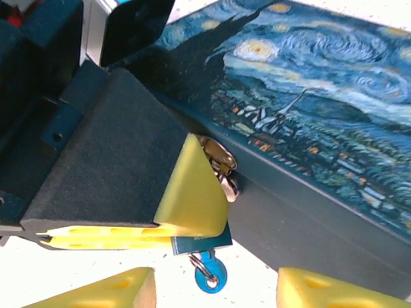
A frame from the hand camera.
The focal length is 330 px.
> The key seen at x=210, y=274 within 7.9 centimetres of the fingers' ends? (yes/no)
yes
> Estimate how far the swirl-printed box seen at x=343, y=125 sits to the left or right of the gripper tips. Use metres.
Should be 0.052 metres to the right.
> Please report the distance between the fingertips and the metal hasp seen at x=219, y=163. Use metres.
Roughly 0.060 metres.
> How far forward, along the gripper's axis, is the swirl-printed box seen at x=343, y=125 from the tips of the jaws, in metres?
Around 0.056 metres forward.
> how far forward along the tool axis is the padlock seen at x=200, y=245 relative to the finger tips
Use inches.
1.3 inches from the fingertips.
